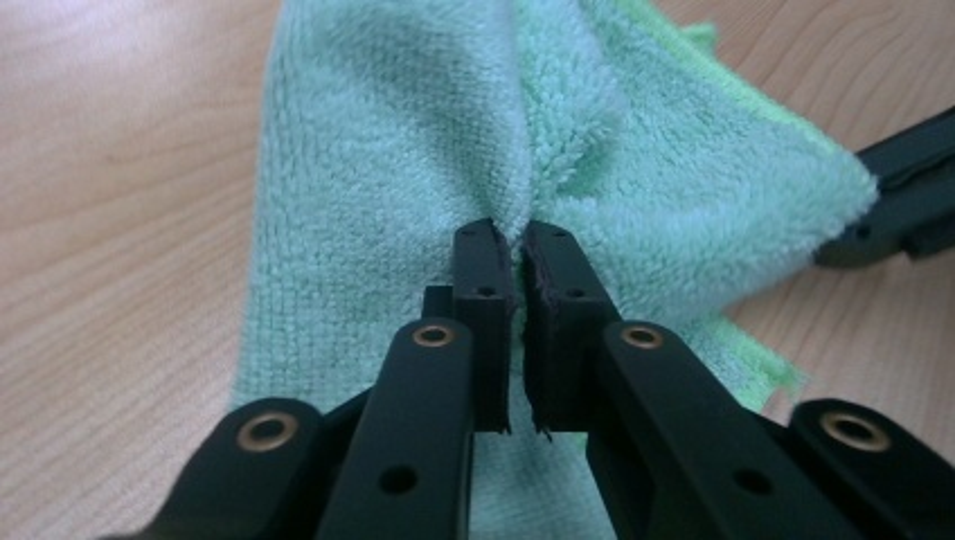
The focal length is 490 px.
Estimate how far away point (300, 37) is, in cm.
10.8
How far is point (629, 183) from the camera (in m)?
0.121
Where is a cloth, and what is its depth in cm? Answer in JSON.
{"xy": [462, 111], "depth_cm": 10.8}
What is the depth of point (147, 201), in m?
0.119
